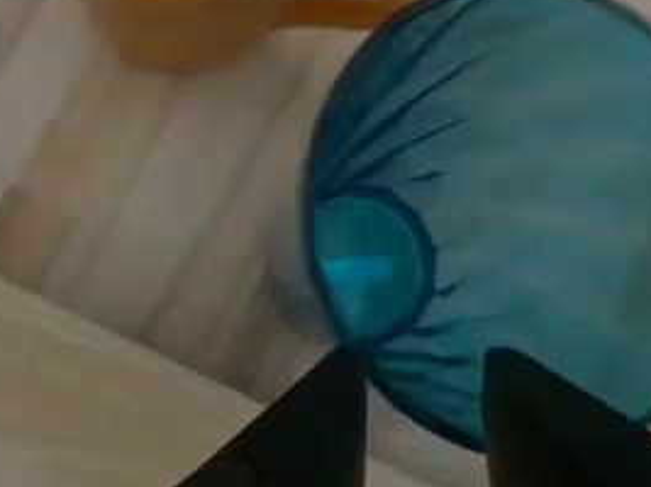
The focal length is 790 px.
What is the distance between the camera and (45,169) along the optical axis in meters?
0.283

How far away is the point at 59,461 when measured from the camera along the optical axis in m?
0.234

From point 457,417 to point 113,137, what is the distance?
7.50 inches

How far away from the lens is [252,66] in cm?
30.2

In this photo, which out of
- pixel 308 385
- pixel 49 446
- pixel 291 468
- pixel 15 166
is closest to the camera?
pixel 291 468

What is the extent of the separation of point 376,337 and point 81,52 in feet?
0.636

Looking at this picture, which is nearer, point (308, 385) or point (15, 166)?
point (308, 385)

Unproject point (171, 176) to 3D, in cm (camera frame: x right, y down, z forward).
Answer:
(-5.6, -2.4, 29.2)

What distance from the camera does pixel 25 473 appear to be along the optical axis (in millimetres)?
232

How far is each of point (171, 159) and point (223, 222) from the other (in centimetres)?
3.0

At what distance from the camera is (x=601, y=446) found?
0.073 metres

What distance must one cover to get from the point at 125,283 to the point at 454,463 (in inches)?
5.59

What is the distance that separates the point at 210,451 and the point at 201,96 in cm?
13.1

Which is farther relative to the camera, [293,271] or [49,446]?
[293,271]

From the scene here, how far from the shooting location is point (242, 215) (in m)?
0.296

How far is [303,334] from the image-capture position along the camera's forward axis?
0.296 metres

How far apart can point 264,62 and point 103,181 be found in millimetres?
75

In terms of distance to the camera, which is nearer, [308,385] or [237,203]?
[308,385]

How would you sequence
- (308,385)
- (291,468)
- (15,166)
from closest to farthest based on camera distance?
(291,468), (308,385), (15,166)

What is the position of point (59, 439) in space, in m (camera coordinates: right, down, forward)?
(-0.078, 0.058, 0.235)

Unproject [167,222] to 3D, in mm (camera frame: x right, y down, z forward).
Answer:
(-57, -7, 290)

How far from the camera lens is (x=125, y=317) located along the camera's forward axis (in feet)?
0.931

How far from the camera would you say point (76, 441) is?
0.235m
